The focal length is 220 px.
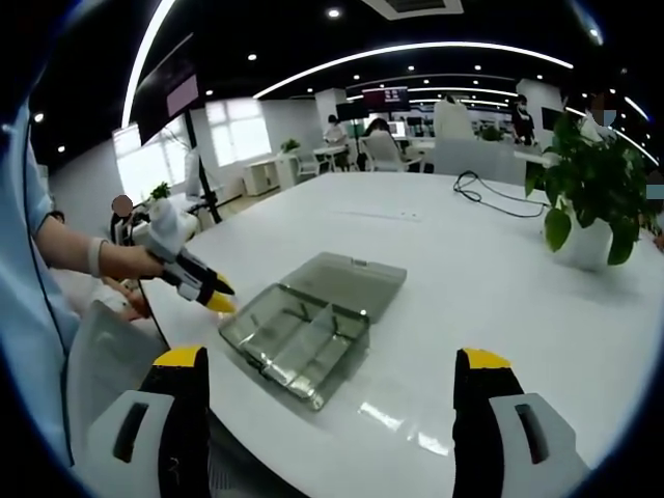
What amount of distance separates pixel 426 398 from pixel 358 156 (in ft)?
13.731

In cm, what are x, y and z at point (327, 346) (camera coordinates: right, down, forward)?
(-0.6, 11.6, 26.2)

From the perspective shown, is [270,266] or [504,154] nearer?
[270,266]

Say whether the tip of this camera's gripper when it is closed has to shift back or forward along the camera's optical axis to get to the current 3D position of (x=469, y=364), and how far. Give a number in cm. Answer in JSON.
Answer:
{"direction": "back", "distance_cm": 4.8}

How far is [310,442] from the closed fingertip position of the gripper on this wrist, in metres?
0.128

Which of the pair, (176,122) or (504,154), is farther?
(176,122)

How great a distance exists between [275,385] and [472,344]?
0.798 ft

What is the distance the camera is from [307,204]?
2.607 feet

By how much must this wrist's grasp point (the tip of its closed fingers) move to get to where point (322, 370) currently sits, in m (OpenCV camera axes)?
(-0.016, 0.074, 0.105)

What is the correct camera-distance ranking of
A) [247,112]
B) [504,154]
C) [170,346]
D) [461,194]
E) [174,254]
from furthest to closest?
[247,112] → [504,154] → [461,194] → [170,346] → [174,254]

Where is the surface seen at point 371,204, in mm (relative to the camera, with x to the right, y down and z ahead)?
(127, -158, 686)

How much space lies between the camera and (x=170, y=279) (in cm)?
25.3

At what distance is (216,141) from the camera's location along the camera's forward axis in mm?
3956

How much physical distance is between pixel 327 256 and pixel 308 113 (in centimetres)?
671.1

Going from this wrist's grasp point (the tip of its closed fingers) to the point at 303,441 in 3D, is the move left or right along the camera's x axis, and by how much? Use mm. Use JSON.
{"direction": "left", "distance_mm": 32}

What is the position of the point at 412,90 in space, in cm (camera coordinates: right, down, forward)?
(217.1, -443.7, 446.0)

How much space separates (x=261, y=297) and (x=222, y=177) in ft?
16.273

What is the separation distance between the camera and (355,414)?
17.8cm

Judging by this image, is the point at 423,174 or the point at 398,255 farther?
the point at 423,174

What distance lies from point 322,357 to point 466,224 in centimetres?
46.0

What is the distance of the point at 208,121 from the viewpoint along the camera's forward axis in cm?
367.7

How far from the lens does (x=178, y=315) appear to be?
1.149ft

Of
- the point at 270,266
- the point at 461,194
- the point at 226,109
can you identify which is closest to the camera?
the point at 270,266

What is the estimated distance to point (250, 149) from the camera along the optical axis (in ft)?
15.205

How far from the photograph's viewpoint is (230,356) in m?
0.262

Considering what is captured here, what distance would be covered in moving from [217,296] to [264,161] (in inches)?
179.54

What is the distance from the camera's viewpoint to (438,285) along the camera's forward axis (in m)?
0.320
